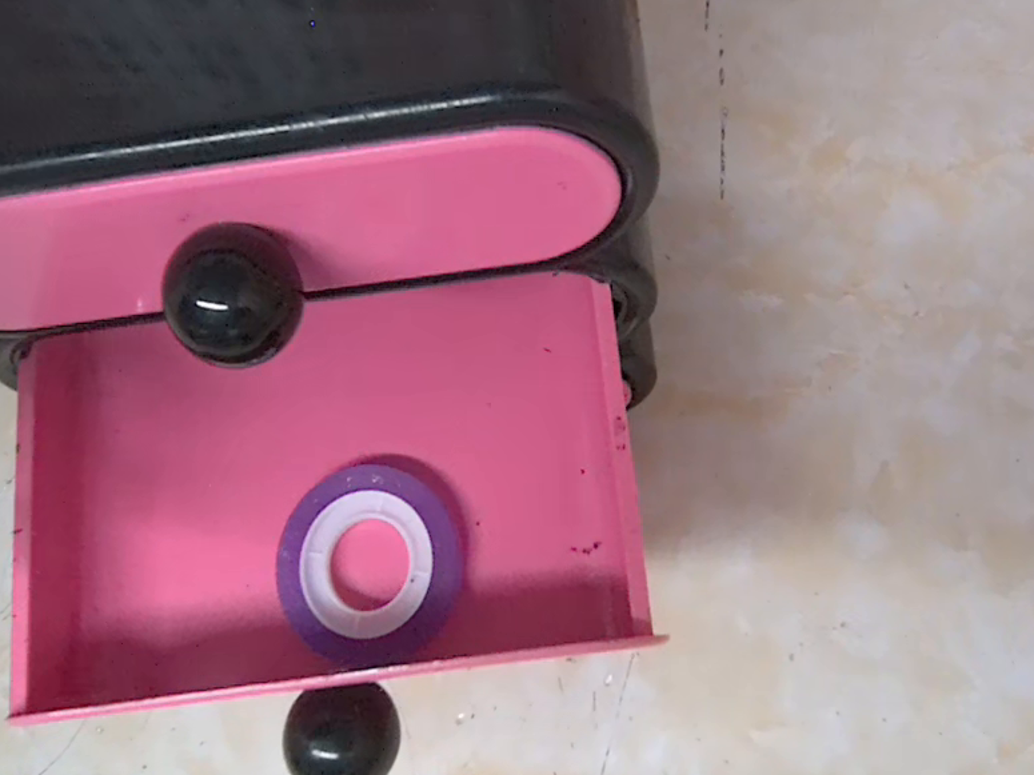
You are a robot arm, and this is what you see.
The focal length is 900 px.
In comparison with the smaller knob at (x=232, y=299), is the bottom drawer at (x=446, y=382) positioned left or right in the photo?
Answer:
right
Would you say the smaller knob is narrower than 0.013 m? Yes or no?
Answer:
no
